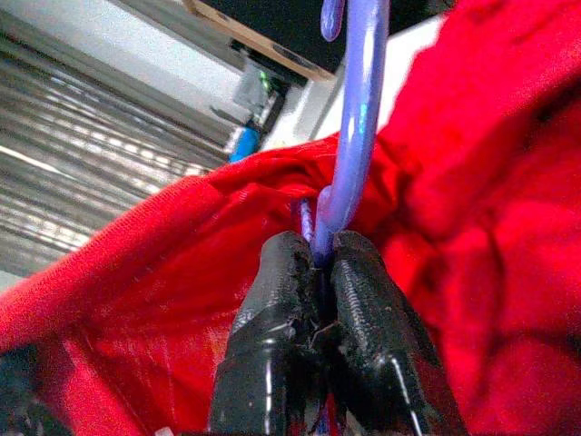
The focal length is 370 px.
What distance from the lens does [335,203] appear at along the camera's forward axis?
0.213 ft

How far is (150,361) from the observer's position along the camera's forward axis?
15.1 cm

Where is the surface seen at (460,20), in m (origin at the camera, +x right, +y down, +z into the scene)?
(0.143, -0.166, 0.304)

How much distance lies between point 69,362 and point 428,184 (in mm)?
186

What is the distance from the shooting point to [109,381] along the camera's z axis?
147 millimetres

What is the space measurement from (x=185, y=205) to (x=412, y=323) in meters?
0.086

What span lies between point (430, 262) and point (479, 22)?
21.9 cm

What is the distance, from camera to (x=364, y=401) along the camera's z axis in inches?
2.23

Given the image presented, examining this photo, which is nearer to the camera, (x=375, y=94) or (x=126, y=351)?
(x=375, y=94)

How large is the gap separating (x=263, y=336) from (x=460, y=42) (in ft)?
1.051

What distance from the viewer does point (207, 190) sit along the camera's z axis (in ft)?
0.415

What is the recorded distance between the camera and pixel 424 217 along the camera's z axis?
198 mm

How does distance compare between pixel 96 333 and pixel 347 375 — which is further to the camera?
pixel 96 333

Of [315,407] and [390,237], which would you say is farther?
[390,237]

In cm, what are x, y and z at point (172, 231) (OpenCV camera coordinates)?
(-4.0, 0.5, 12.5)

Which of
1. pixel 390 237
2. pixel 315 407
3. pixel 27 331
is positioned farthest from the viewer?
pixel 390 237

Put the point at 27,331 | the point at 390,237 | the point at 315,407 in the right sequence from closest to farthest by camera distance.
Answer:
the point at 315,407 → the point at 27,331 → the point at 390,237

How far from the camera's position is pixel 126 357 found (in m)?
0.150

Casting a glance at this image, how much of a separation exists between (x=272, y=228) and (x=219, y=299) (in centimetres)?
3.9

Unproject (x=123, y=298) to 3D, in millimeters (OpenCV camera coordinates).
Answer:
(-65, 31, 141)

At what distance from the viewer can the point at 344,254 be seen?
0.076 m

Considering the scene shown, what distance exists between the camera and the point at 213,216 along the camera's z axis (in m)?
0.131
